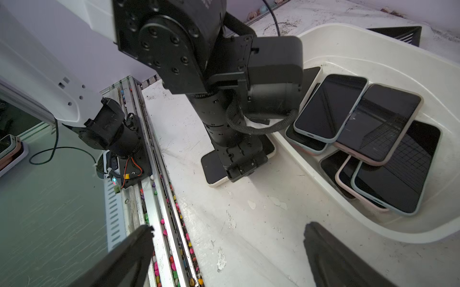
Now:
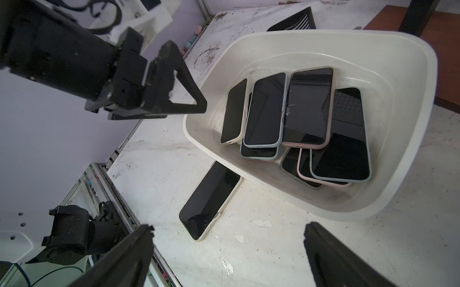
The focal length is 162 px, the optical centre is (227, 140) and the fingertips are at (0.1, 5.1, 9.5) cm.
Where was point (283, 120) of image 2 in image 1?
[345, 122]
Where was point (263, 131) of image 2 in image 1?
[319, 124]
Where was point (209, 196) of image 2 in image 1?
[236, 156]
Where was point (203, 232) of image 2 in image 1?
[219, 183]
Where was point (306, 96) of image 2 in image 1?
[379, 112]
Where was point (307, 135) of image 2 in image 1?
[365, 148]
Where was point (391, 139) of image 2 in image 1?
[449, 192]
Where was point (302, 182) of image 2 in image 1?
[335, 187]
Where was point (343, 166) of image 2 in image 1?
[389, 191]
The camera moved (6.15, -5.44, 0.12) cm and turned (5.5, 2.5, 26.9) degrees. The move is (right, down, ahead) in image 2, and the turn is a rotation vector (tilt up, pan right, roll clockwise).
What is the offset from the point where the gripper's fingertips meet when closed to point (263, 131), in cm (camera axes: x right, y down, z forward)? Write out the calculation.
In image 1: (319, 124)
Lens distortion: small
With the camera's turn undone = (319, 124) rotated by (-5.5, -2.5, -26.9) degrees = (296, 102)
Parallax in x = 296 − 263 = 33 px
Pixels from centre = 296 − 227 = 69 px
Depth = (focal length × move right − pixels from centre × move ahead) ÷ parallax = (162 × 6.15 − 69 × 0.12) ÷ 33 = (996.3 − 8.28) ÷ 33 = 988.02 ÷ 33 = 29.9 cm
Right of the camera ≈ 6.8 cm
Down from the camera ≈ -1.5 cm
Offset = (right, down, depth) − fingertips = (6.8, -1.5, 29.9) − (0.1, 5.1, 9.5) = (6.7, -6.6, 20.4) cm
If I closed now, would that point be between the fingertips? no
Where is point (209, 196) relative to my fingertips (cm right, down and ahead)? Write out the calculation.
In image 1: (236, 156)
Lens distortion: small
With the camera's turn undone = (236, 156) rotated by (-5.5, -2.5, -26.9) degrees = (239, 167)
Parallax in x = 239 − 209 = 30 px
Pixels from centre = 239 − 227 = 12 px
Depth = (focal length × move right − pixels from centre × move ahead) ÷ parallax = (162 × 6.15 − 12 × 0.12) ÷ 30 = (996.3 − 1.44) ÷ 30 = 994.86 ÷ 30 = 33.2 cm
Right of the camera ≈ -3.7 cm
Down from the camera ≈ 10.8 cm
Offset = (right, down, depth) − fingertips = (-3.7, 10.8, 33.2) − (0.1, 5.1, 9.5) = (-3.8, 5.7, 23.7) cm
If I closed now, would that point be between the fingertips? no
